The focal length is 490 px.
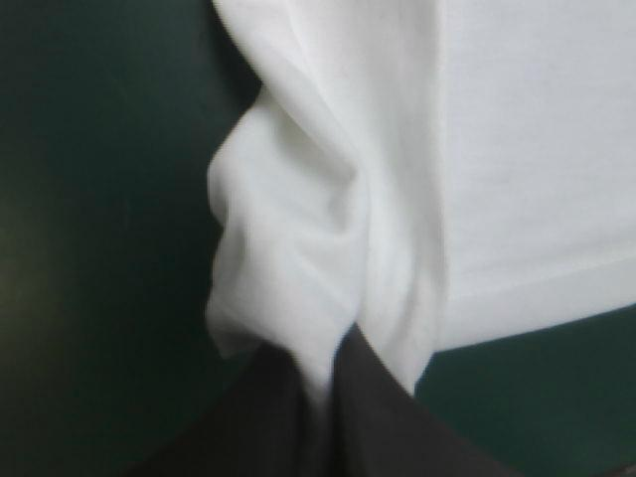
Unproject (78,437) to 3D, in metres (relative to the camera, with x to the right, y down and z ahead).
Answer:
(-0.083, 0.079, 0.175)

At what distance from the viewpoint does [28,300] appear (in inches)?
6.64

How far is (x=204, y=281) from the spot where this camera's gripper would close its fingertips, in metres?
0.07

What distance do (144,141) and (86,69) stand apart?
30mm

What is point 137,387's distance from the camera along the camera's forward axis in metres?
0.18

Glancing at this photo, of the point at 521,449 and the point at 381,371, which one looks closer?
the point at 381,371

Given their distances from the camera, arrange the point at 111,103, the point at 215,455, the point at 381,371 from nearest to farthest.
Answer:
the point at 215,455 → the point at 381,371 → the point at 111,103

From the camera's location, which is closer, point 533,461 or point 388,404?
point 388,404

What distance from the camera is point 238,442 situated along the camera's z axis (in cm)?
6.6

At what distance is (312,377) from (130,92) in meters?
0.12

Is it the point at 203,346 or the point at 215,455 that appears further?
the point at 203,346

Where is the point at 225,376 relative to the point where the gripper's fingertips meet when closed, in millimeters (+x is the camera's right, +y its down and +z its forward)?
(-34, 28, 61)

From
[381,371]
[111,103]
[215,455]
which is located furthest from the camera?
[111,103]

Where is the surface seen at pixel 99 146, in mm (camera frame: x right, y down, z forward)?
(-73, -23, 168)

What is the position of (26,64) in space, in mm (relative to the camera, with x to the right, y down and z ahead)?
(-94, -49, 162)

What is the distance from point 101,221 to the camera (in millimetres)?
170

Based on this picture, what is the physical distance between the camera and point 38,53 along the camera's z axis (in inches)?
6.40

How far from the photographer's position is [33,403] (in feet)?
0.56

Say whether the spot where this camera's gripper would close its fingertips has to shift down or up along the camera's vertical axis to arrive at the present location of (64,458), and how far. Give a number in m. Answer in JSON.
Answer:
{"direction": "down", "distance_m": 0.055}

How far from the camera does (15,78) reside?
16.2 cm

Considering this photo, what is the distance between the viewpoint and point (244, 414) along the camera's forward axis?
0.241 ft

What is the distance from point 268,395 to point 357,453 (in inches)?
0.82

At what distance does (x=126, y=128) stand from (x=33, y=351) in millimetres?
83

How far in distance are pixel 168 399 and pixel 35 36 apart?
0.13m

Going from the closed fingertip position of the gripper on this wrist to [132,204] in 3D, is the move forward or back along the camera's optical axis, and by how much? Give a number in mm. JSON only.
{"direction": "forward", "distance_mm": 51}

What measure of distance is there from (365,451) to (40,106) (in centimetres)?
15.5

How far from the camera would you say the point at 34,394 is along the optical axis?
0.563ft
